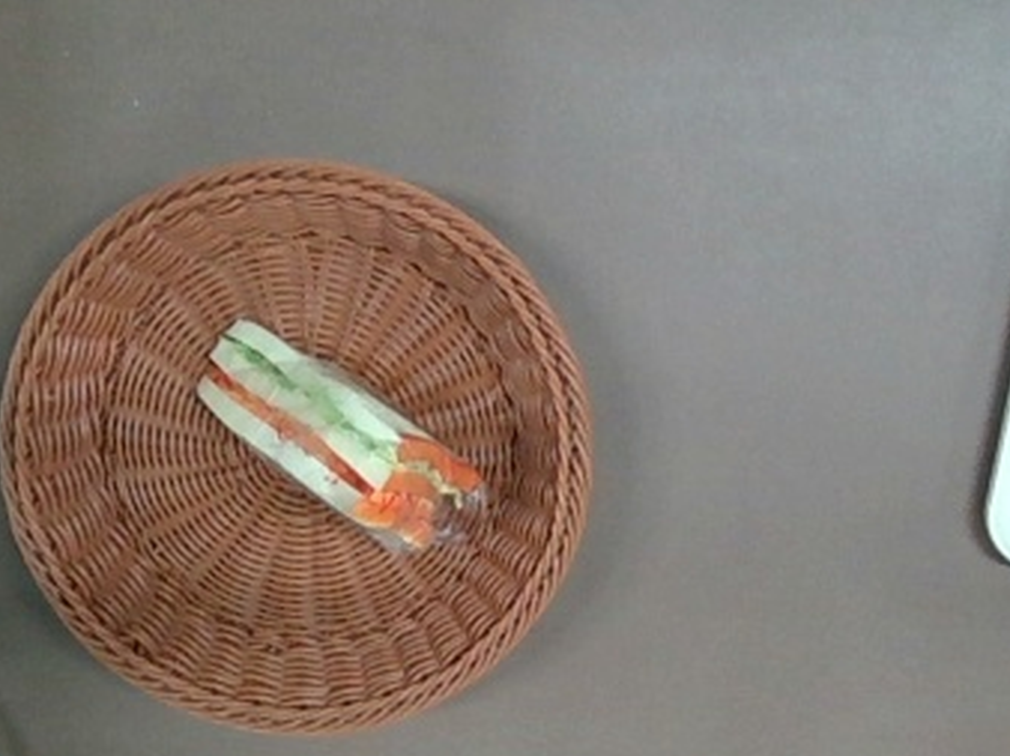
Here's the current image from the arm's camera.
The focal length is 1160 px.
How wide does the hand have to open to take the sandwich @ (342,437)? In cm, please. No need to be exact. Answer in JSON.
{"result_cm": 6}
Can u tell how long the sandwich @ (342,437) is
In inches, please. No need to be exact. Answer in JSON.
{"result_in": 6}
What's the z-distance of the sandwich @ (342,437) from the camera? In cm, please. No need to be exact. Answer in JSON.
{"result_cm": 56}
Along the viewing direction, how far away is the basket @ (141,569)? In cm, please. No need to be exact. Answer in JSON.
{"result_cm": 60}
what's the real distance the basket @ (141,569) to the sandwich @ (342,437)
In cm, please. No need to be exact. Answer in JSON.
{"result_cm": 14}
